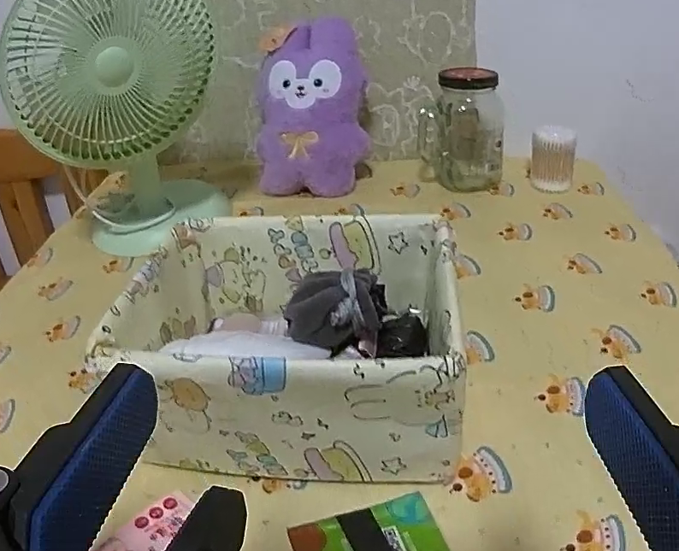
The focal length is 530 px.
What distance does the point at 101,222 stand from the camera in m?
0.58

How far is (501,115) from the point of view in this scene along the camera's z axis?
1.891 feet

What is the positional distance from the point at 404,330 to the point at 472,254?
0.575ft

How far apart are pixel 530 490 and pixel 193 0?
0.47 meters

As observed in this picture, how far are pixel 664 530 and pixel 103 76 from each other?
473 mm

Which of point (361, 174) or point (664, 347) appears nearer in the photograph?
point (664, 347)

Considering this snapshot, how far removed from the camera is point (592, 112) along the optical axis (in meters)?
0.66

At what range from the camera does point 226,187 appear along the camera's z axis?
0.68 meters

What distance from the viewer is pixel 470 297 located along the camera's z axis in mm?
437

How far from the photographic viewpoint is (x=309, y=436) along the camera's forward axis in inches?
10.49

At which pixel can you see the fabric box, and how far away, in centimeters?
(287,404), 25.4 centimeters

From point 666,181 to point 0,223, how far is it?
114.4 cm

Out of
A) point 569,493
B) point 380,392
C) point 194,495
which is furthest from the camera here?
point 194,495

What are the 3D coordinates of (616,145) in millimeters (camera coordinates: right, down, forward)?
(409, -185, 685)

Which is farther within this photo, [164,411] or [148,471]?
[148,471]

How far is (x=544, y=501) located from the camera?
264mm

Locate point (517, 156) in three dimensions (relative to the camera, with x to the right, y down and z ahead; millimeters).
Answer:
(255, -167, 709)

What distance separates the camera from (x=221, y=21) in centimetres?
63.7
